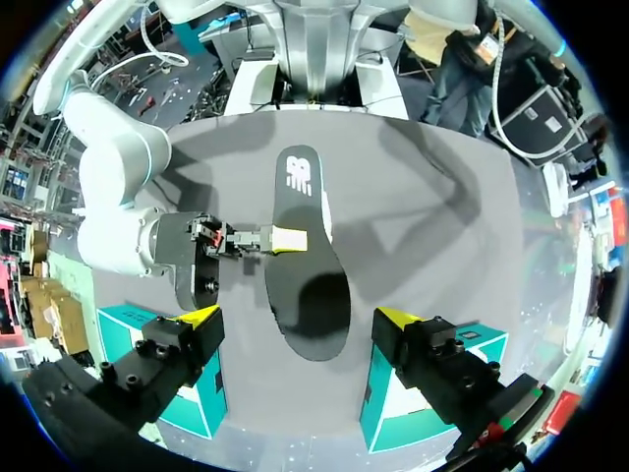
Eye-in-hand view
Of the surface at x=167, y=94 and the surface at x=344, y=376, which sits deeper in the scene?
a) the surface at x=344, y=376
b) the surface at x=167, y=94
b
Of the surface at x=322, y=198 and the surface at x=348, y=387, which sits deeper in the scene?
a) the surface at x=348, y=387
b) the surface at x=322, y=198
a
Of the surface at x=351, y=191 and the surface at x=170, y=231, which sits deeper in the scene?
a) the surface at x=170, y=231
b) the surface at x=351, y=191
b
